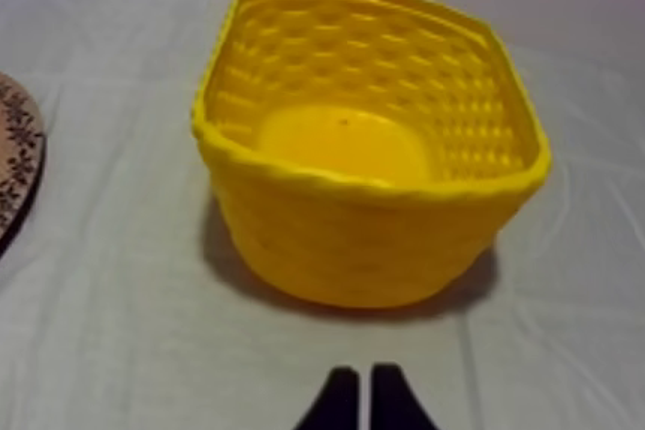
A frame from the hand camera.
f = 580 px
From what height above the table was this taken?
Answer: 26 centimeters
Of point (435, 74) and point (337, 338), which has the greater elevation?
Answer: point (435, 74)
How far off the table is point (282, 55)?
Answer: 5 centimeters
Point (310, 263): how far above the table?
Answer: 4 centimeters
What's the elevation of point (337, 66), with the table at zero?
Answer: 4 centimeters
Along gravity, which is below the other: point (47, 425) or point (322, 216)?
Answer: point (47, 425)
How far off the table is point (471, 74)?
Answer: 7 centimeters
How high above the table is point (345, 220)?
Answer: 8 centimeters
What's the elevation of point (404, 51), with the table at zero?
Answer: 6 centimeters
